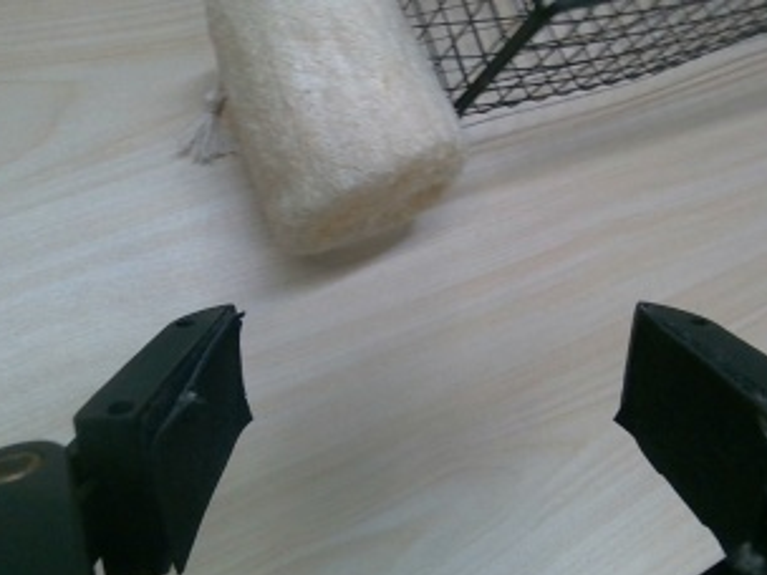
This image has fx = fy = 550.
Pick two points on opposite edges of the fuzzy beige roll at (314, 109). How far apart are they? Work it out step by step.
Real size ~ 5.9 cm
Edges: (234, 136), (431, 71)
Size in the image = sqrt((431 - 234)**2 + (136 - 71)**2) = 207 px
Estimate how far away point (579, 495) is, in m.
0.21
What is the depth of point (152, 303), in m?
0.18
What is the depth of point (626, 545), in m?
0.22
